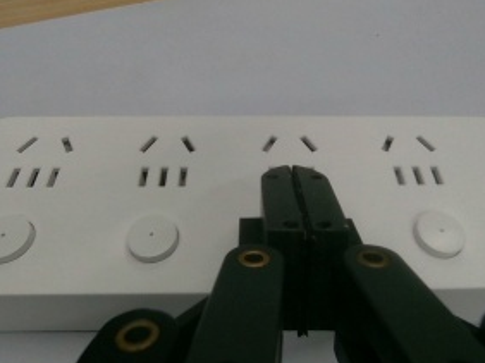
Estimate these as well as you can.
the round button located at (439,229) width, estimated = 1.4cm
